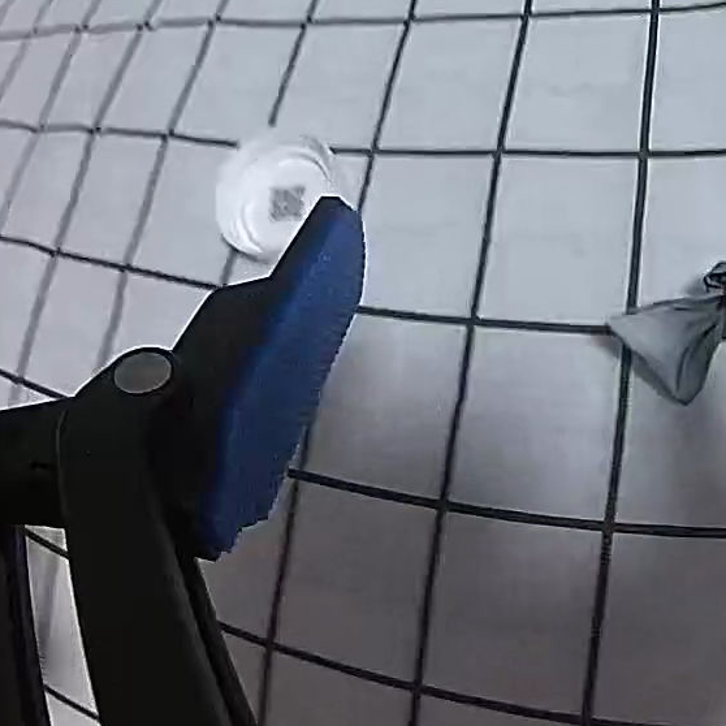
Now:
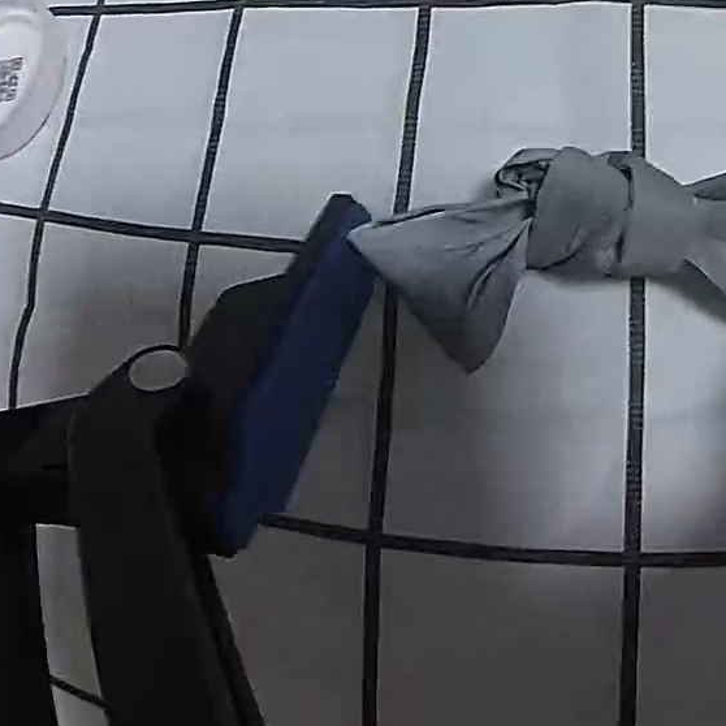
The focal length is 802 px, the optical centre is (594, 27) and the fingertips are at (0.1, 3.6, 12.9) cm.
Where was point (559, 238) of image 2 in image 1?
out of view
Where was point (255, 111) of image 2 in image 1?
[516, 232]
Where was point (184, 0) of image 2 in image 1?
[449, 148]
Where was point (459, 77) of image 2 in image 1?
[670, 209]
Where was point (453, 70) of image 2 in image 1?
[665, 205]
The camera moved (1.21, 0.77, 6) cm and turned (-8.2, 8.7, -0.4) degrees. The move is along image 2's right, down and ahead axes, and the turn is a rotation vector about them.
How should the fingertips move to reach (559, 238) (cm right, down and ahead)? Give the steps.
Same point in image 1: out of view, so can't triangulate
Depth ≈ 11.2 cm
Right of the camera = (x - centre x) · depth / focal length = (559 - 594) · 11.2 / 802 = -0.5 cm
Down from the camera = (y - centre y) · depth / focal length = (238 - 27) · 11.2 / 802 = 2.9 cm
From the fingertips = (right, down, depth) - fingertips = (-0.5, 2.9, 11.2) - (0.1, 3.6, 12.9) = (-0.6, -0.7, -1.7) cm
If I closed now, would that point be between the fingertips? maybe
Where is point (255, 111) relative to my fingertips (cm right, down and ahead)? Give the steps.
Same point in image 1: (516, 232)
Lens distortion: too large to triangulate
Depth ≈ 13.6 cm
Right of the camera ≈ -6.2 cm
Down from the camera ≈ 1.5 cm
From the fingertips = (right, down, depth) - fingertips = (-6.2, 1.5, 13.6) - (0.1, 3.6, 12.9) = (-6.3, -2.1, 0.7) cm
If I closed now, would that point be between the fingertips? no
